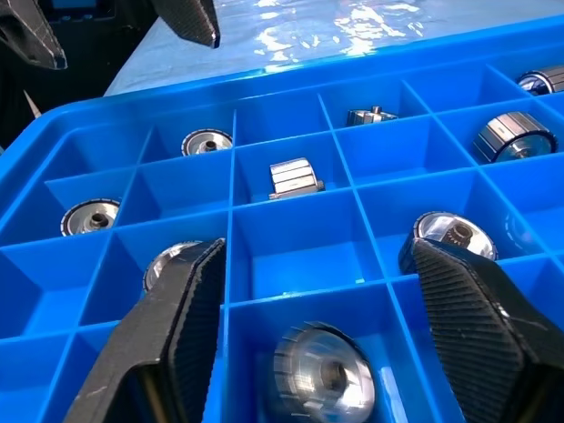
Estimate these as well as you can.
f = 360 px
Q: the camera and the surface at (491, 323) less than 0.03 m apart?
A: no
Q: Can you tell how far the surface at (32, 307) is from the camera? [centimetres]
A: It's 16.0 cm away.
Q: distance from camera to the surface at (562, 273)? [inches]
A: It's roughly 4.5 in from the lens.
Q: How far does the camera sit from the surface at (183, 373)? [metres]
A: 0.063 m from the camera.
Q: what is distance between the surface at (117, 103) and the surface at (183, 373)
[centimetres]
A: 19.1 cm or so.
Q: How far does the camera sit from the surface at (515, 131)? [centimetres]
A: Around 16.9 cm.
